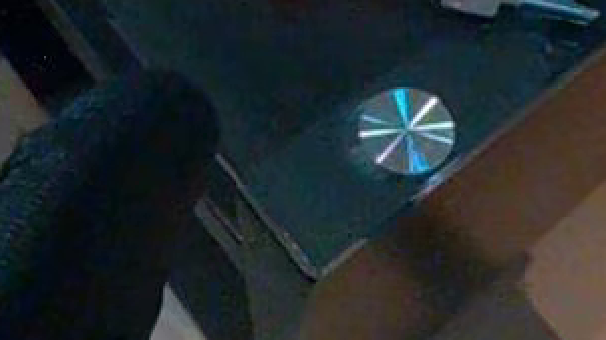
Operator: Let's figure out how wide the round metal disc is.
Robot: Approximately 3.3 centimeters
Operator: distance camera the round metal disc
Robot: Approximately 26.1 centimeters
